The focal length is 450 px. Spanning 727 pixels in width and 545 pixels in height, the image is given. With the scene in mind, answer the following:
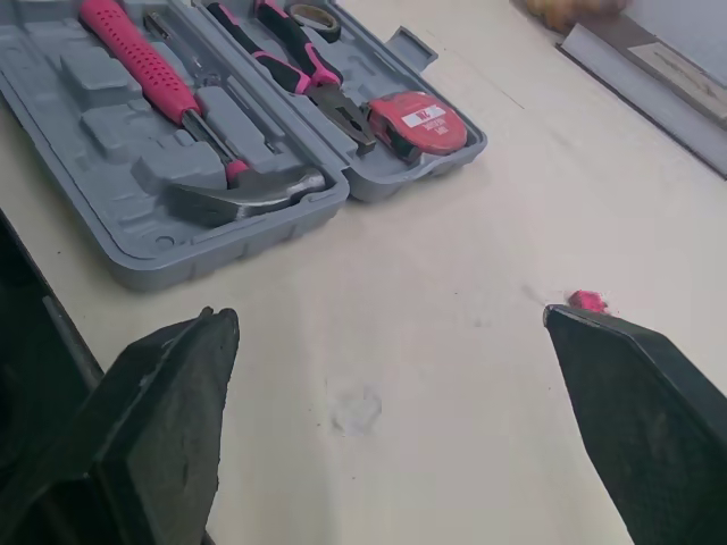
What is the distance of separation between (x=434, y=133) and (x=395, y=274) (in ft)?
0.354

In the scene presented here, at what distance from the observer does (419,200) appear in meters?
0.280

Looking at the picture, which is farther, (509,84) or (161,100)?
(509,84)

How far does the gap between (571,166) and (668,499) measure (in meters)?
0.367

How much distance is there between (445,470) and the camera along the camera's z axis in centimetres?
18.2

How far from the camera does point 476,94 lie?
0.402m

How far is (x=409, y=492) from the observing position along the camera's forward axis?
171mm

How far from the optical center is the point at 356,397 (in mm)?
188

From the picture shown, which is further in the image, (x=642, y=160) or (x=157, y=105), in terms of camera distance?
(x=642, y=160)

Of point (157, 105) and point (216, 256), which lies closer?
point (216, 256)

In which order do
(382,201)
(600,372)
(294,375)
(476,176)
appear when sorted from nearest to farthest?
1. (600,372)
2. (294,375)
3. (382,201)
4. (476,176)

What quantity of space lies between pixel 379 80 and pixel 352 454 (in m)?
0.260

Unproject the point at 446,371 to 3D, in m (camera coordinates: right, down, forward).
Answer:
(0.038, 0.046, 0.211)

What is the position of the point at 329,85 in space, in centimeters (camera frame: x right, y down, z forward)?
(-2.3, -12.3, 29.1)

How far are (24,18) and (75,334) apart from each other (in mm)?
193

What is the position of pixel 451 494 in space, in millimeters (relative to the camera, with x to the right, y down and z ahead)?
(34, 87, 176)

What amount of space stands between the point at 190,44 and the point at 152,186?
0.125m

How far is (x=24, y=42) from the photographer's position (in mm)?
234

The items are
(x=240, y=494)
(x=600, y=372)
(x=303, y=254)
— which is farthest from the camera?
(x=303, y=254)

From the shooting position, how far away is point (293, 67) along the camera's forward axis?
28.5 cm

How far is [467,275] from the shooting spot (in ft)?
0.838

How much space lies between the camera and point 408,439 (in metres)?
0.184

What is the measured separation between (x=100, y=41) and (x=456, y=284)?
24.5 cm
